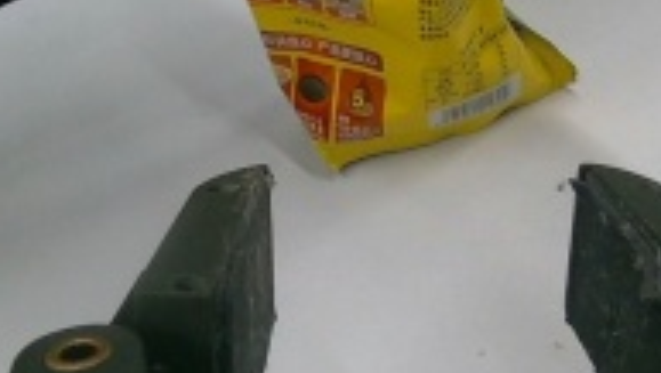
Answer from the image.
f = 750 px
What's the depth of the spot at pixel <470, 25> in this frame? Answer in centimetres. Digits only. -> 22.3
How much distance separates the camera from the spot at pixel <467, 76>? Answer in centimetres. Digits only. -> 23.6
Quick one: depth of the spot at pixel <207, 22>? Answer in centimetres. Digits only. -> 36.2
Give the 3D distance separating the spot at pixel <470, 25> and the spot at pixel <357, 135>. Answer in centimetres. Digits only. -> 5.4
